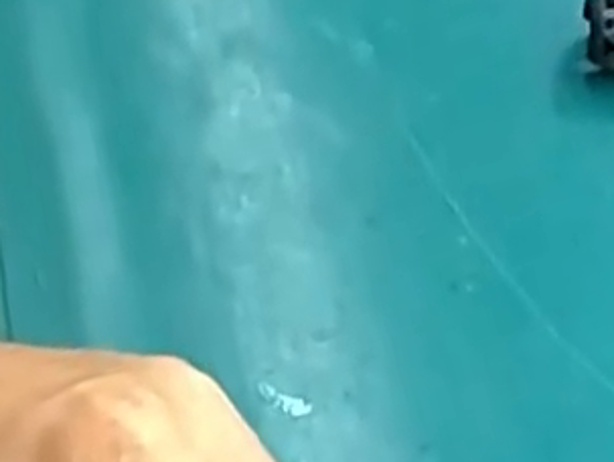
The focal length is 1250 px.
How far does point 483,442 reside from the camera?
0.335 metres

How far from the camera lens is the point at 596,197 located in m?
0.373

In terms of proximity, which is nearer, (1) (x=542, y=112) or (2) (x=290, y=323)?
(2) (x=290, y=323)

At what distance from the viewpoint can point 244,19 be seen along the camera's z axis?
39.4 cm

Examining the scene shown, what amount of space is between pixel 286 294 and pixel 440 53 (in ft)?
0.320

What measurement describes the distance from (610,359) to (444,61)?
0.361 feet

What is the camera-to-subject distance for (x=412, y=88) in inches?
15.37

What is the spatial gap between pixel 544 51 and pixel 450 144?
4.7 centimetres

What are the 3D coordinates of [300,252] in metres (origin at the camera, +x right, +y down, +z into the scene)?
(-0.002, 0.006, 0.361)

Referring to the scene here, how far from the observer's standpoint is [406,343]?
0.348 meters

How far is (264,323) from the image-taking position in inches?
13.78

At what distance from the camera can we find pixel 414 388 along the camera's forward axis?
34.2cm

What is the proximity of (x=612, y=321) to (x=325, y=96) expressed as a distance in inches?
4.35

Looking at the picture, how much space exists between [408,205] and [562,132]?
0.056 meters

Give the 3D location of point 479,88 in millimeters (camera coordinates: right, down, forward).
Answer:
(53, -44, 392)

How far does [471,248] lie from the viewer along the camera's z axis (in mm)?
364

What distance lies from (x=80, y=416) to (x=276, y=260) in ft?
0.381

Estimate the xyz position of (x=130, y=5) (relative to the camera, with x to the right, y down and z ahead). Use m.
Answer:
(-0.054, -0.069, 0.394)

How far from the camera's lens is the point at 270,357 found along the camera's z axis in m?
0.345
